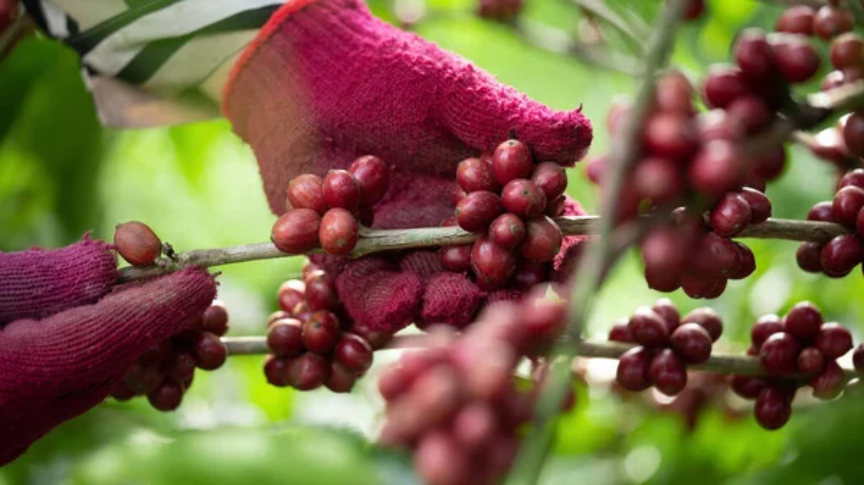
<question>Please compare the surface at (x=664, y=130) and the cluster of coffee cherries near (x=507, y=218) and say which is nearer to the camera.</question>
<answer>The surface at (x=664, y=130) is nearer the lens.</answer>
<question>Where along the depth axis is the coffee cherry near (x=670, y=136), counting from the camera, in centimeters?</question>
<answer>Close to 34.4 centimeters.</answer>
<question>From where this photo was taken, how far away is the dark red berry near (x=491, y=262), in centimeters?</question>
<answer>Close to 45.7 centimeters.</answer>
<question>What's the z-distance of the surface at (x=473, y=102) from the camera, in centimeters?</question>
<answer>Estimated at 49.0 centimeters.</answer>
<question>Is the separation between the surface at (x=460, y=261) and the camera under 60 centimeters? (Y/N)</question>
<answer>Y</answer>
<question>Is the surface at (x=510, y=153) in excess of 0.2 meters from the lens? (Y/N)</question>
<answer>Y</answer>
